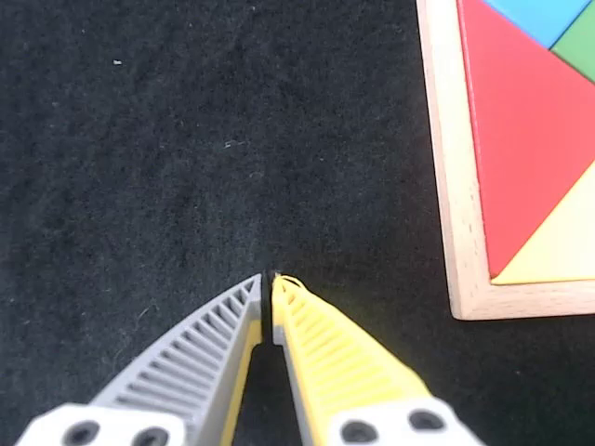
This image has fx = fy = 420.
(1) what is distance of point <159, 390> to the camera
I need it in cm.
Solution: 8
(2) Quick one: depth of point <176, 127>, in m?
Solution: 0.14
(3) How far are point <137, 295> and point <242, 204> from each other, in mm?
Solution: 44
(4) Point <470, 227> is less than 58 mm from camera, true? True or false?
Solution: False
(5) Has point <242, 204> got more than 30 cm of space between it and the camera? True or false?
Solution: False
